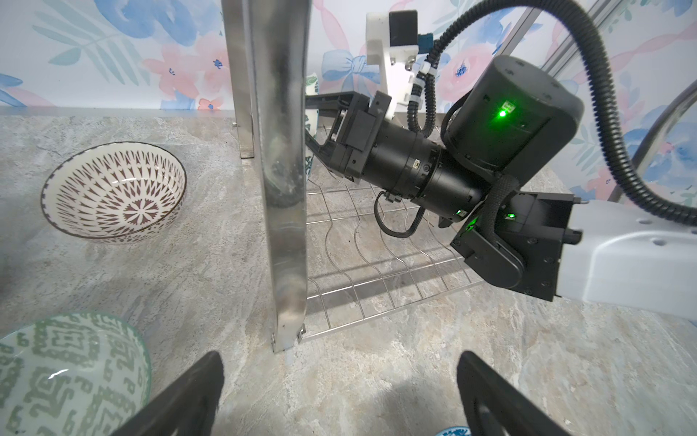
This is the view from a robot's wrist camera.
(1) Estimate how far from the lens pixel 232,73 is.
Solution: 0.284 m
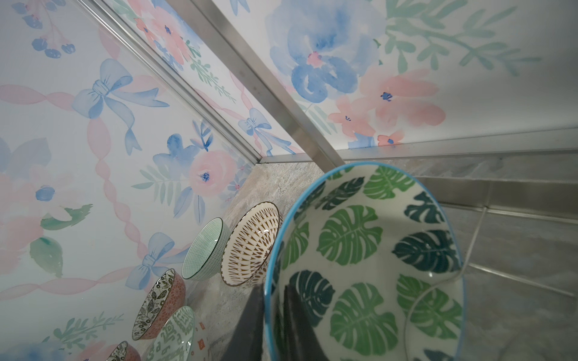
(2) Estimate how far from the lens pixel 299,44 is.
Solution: 0.260 m
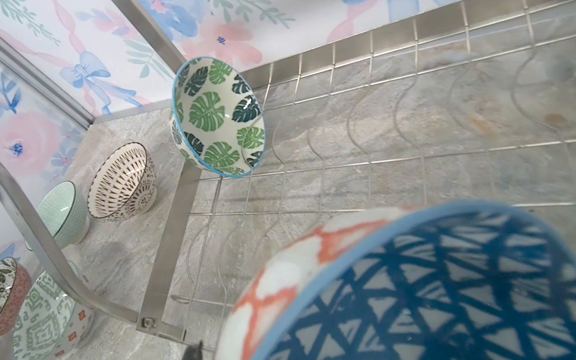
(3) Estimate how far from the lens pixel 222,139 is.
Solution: 0.364 m
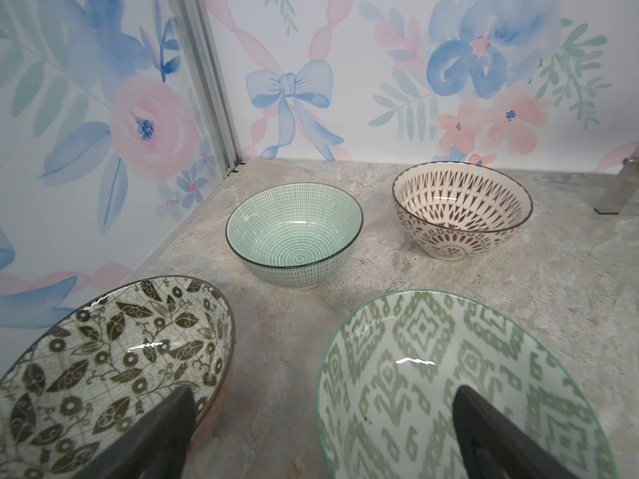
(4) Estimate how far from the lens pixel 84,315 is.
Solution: 0.170 m
